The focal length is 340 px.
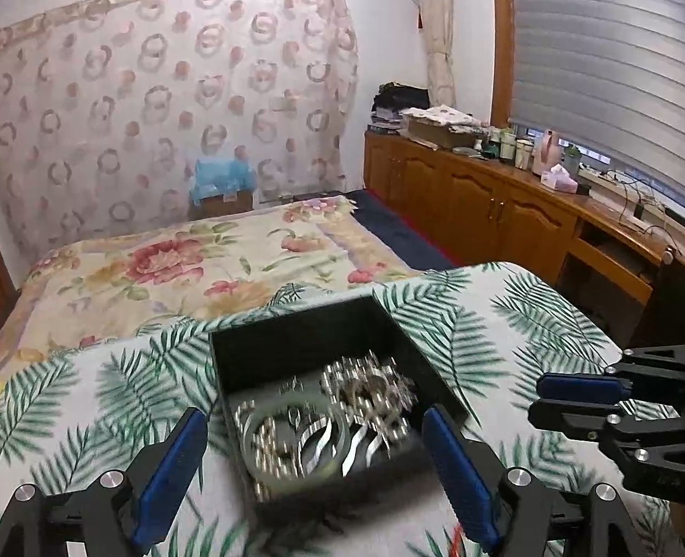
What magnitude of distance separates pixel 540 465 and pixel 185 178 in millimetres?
2067

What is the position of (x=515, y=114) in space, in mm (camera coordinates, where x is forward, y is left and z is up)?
(1617, -1023, 996)

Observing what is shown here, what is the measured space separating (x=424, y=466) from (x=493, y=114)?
2.056 meters

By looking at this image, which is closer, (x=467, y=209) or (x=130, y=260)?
(x=130, y=260)

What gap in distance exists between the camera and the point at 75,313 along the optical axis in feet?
2.347

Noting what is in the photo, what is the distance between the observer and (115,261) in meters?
0.972

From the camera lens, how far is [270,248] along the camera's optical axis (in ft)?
3.579

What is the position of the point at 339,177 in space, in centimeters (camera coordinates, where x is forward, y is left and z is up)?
(220.1, 1.2, 69.0)

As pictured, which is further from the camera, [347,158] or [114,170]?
[347,158]

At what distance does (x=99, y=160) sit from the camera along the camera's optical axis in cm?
144.4

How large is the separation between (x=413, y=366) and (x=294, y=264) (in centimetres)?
80.9

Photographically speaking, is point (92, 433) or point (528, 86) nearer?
point (92, 433)

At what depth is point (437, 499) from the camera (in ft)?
0.571

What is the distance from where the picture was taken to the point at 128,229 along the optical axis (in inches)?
67.58

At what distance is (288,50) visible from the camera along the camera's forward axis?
166.9cm

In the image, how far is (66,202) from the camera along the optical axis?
142.7 cm

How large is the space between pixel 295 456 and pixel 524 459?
0.170 m

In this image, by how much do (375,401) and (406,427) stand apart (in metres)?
0.029

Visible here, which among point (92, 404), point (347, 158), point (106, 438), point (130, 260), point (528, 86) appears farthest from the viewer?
point (347, 158)

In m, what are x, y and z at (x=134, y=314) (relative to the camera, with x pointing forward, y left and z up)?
(0.747, 0.540, -0.080)

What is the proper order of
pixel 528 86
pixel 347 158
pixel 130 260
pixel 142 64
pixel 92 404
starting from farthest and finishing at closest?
pixel 347 158, pixel 528 86, pixel 142 64, pixel 130 260, pixel 92 404

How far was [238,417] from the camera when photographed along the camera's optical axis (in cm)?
21.5

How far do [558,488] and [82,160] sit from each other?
2195 mm
